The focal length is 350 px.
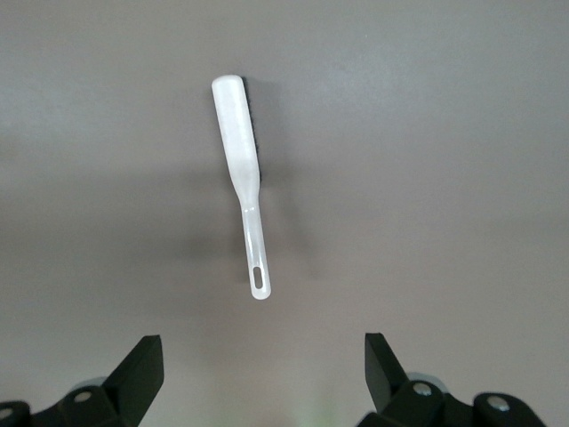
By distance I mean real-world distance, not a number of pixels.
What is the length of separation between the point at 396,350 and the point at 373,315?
7.4 centimetres

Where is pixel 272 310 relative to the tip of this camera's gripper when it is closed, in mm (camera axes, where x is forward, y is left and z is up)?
(366, 11, -88)

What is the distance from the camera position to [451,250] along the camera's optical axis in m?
0.492

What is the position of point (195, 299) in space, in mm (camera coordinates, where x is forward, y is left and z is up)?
(531, 141, -130)

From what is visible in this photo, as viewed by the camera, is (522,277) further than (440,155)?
Yes

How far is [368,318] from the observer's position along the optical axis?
1.728 ft

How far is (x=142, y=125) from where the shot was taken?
46.5cm

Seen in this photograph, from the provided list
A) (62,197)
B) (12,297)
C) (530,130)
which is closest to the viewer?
(530,130)

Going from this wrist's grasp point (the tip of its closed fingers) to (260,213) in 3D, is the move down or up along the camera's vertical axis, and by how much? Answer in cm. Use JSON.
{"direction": "up", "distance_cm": 6.1}

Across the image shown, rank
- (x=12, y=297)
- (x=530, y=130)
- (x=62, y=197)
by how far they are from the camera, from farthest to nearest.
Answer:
(x=12, y=297) > (x=62, y=197) > (x=530, y=130)

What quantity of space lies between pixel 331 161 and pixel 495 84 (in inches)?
8.96

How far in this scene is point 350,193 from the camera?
0.477m

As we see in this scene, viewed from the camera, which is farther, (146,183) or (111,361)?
(111,361)

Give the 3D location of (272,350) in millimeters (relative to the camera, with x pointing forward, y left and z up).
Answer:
(549, 23, -216)

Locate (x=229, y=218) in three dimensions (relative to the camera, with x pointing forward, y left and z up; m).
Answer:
(0.495, 0.081, -0.005)

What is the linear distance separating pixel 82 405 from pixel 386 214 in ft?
1.428

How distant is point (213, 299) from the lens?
1.737 ft

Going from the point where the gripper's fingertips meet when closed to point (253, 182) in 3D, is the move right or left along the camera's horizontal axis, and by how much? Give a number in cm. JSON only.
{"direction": "left", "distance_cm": 3.1}

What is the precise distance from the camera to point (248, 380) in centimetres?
56.6

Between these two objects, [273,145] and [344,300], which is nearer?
[273,145]

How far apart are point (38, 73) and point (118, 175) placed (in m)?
0.164

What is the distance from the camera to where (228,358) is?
55.6 cm

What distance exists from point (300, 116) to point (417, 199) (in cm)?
19.7

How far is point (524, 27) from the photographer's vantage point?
41.4 centimetres

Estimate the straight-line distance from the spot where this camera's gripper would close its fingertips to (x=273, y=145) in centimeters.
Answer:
33.8

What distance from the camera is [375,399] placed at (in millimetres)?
148

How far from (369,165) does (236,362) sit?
0.375 m
